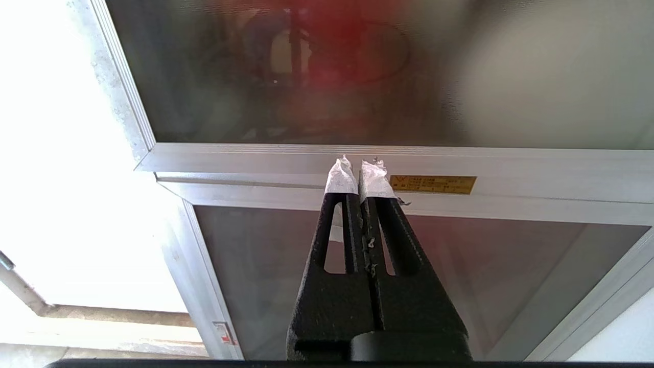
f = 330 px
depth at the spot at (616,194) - 0.32 metres
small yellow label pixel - (433,185)
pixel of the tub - no tub in this image
